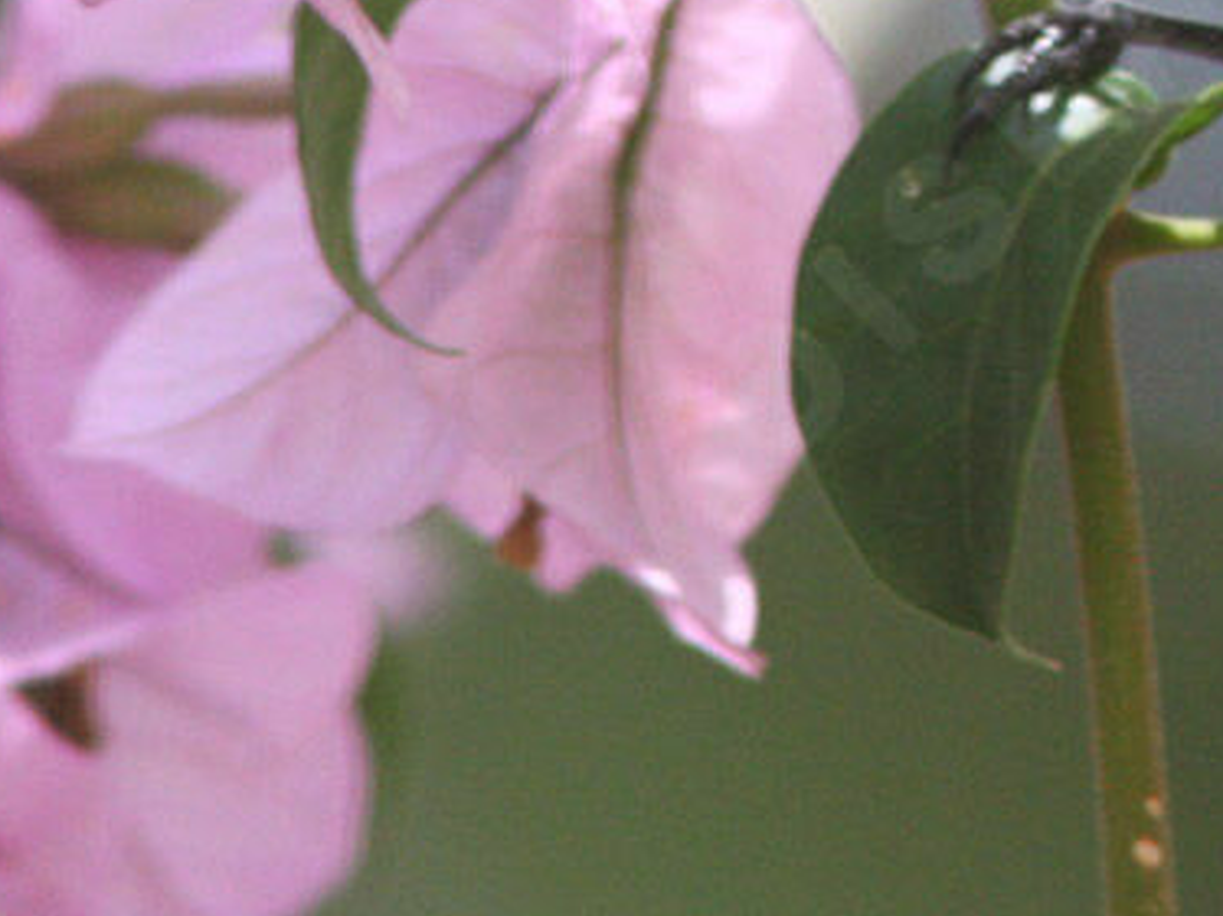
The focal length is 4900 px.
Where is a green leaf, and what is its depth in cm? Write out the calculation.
Location: (959, 318)
Opposite edges: (887, 587), (1025, 109)
Apparent size = sqrt((1025 - 887)^2 + (587 - 109)^2) = 498 px
Actual size ≈ 2.9 cm
Distance from the camera = focal length * actual size / apparent size = 4900 * 2.9 / 498 = 28.5 cm
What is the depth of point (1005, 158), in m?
0.287
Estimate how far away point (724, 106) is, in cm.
32.7
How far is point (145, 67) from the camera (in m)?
0.387
